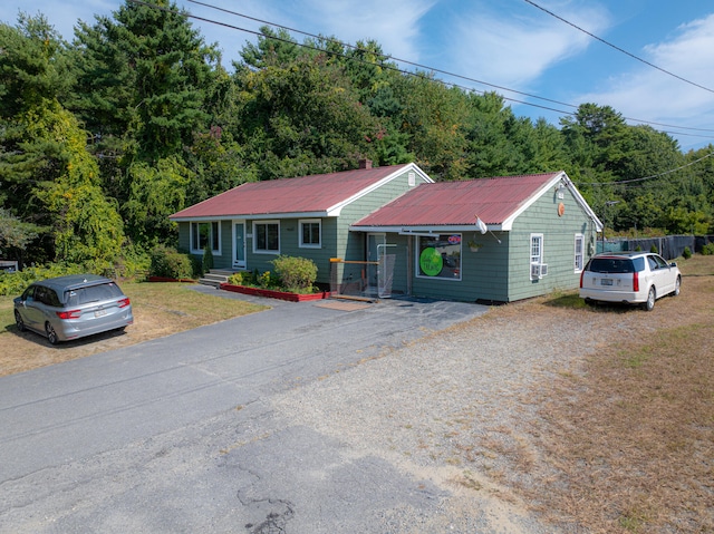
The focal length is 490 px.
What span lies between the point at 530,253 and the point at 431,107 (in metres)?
28.7

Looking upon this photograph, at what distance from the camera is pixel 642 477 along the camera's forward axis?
4.83 m

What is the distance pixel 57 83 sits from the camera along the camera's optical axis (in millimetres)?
25188

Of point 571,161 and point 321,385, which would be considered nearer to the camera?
point 321,385

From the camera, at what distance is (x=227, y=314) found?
15.0 meters

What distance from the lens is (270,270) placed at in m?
20.5

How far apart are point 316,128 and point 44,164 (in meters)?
17.7

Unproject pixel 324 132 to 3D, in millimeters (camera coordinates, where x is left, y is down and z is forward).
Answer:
(2398, -9834, 35875)

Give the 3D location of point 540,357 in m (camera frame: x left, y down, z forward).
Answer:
(-3.50, 1.72, 9.38)

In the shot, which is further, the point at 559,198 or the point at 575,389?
the point at 559,198

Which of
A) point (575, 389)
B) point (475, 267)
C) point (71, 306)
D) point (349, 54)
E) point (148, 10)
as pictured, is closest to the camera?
point (575, 389)

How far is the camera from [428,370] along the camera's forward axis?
8.81m

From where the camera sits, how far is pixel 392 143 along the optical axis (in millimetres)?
38281

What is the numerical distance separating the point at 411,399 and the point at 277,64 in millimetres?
36972

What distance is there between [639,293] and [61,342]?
14.9 m

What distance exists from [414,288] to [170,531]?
546 inches

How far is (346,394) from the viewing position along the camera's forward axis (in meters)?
7.75

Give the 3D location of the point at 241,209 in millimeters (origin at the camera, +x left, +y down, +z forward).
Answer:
(5316, -2671, 22672)

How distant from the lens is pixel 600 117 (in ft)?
239

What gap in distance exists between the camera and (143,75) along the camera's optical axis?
3069 centimetres

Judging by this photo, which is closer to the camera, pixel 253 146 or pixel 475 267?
pixel 475 267

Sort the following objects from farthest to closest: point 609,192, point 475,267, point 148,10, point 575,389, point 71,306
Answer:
point 609,192
point 148,10
point 475,267
point 71,306
point 575,389

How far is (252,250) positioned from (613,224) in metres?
49.3
